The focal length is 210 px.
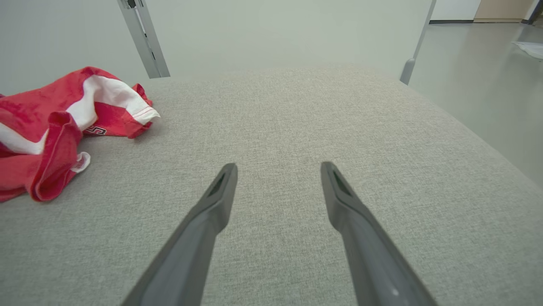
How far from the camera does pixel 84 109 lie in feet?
0.78

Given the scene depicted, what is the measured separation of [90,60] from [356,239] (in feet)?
3.07

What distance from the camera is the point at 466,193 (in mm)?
196

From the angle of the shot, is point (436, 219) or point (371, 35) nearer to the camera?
point (436, 219)

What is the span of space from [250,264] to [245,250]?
0.036ft

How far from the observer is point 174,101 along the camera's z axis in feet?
1.05

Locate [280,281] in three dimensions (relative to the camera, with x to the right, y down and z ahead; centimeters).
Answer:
(0.7, 9.2, 15.0)

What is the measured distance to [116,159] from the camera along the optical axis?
22.8 centimetres

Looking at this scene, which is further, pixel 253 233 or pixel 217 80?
pixel 217 80

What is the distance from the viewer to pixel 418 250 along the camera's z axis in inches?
6.38

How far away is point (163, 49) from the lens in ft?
2.27

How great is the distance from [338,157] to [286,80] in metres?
0.21

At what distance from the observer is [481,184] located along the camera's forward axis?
0.20 m

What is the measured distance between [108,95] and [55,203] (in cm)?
13.2

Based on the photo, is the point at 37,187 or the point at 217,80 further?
the point at 217,80

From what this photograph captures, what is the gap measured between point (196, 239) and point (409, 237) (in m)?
0.18

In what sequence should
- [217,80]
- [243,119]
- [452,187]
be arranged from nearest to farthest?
[452,187], [243,119], [217,80]

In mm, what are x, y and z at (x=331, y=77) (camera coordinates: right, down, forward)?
(116, -144, 397)

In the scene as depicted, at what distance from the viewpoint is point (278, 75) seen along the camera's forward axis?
40.3 centimetres

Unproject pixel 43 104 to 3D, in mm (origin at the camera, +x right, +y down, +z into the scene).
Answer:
(-258, -55, 225)

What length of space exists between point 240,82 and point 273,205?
263 mm

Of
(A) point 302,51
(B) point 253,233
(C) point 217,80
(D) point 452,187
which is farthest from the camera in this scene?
(A) point 302,51

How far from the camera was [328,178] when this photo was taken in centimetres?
9.5
